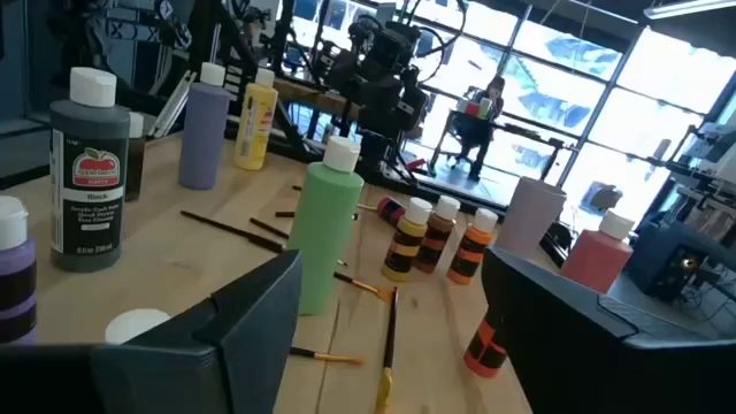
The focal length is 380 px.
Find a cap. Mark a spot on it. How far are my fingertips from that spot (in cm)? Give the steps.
Where the fingertips would meet: pixel (402, 267), depth ≈ 10.9 cm
Cap: pixel (93, 82), depth ≈ 26.4 cm
Forward = object depth − fingertip depth = 26.4 − 10.9 = 15.5 cm
Right of the fingertips ≈ -20.5 cm
Down from the fingertips ≈ -10.5 cm
Total distance = √(forward² + right² + down²) = √(15.5² + (-20.5)² + (-10.5)²) = 27.8 cm
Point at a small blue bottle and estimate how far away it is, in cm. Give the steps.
Pixel: (208, 102)
Edge pixels: (195, 189), (214, 65)
Size in the image = √((214 − 195)² + (189 − 65)²) = 125 px
Actual size ≈ 16.3 cm
Depth = focal length × actual size / size in the image = 380 × 16.3 / 125 = 49.6 cm
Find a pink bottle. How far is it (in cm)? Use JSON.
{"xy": [599, 254], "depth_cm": 37.7}
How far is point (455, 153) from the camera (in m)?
4.309
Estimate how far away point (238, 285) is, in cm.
8.0
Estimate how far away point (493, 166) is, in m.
4.744
